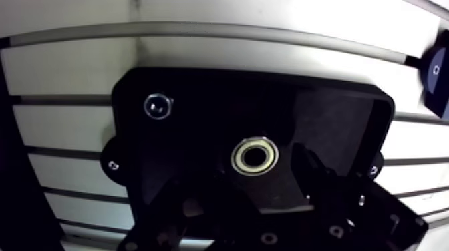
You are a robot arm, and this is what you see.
A grasp on the little round knob requires a jaw opening of about 1.8 centimetres.
The estimated depth of the shiny bearing from the camera is 18.1 centimetres.
In the real scene, the shiny bearing seen at (255, 156) and the little round knob seen at (158, 105) are separated by 7.7 centimetres, point to point.
